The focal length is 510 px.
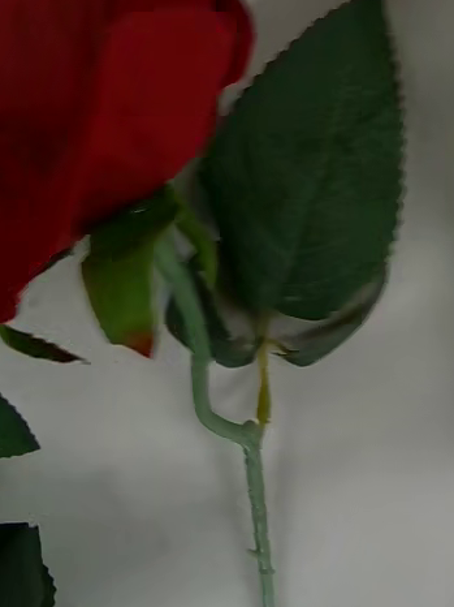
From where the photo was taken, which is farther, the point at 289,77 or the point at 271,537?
the point at 271,537

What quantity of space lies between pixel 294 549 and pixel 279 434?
62 millimetres

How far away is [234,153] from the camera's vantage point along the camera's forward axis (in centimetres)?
11.7

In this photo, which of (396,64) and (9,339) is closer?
(396,64)

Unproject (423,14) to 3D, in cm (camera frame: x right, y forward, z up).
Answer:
(4.3, 10.7, 6.3)

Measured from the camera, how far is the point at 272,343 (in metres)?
0.142

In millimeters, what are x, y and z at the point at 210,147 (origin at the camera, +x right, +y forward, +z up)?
(-4, 119, 36)

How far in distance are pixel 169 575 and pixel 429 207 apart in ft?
0.553

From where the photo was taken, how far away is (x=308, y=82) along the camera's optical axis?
10.9 cm

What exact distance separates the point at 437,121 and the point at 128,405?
11.8 cm

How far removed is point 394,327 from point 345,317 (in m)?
0.020

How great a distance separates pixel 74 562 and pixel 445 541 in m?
0.145

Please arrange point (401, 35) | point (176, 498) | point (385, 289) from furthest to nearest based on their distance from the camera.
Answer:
point (176, 498) → point (385, 289) → point (401, 35)

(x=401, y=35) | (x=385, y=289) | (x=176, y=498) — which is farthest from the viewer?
(x=176, y=498)

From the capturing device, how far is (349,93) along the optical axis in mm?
110

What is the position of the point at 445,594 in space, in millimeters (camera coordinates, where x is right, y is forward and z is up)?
(96, 222, -127)

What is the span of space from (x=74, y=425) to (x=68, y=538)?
5.6 cm

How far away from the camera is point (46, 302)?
140 mm

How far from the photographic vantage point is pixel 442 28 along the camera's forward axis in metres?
0.108

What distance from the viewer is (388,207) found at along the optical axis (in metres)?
0.123

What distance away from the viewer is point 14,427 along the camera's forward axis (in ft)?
0.527

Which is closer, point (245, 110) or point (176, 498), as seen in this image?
point (245, 110)

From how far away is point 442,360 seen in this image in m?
0.156
